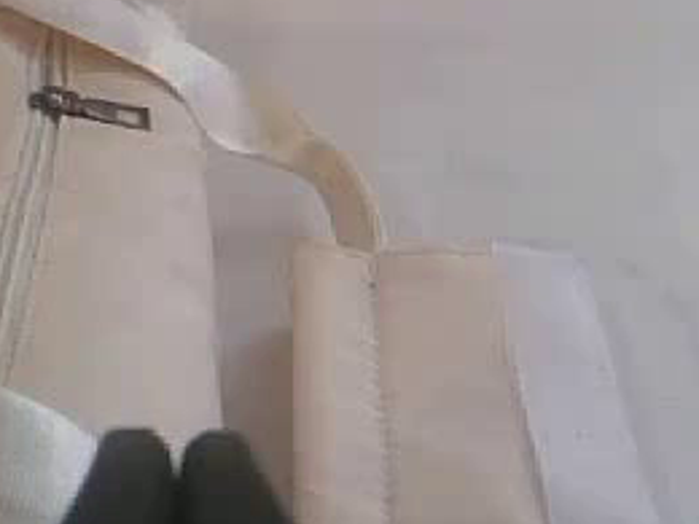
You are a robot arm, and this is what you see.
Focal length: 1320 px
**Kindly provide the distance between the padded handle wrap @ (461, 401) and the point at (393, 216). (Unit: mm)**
~102mm.

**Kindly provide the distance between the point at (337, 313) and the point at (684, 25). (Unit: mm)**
~240mm.

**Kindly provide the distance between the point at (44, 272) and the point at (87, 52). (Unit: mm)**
~119mm.

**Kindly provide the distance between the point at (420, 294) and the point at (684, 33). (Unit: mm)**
~205mm.

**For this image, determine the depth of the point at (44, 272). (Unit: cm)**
~30.3cm.

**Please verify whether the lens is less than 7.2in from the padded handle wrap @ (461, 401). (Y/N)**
N.

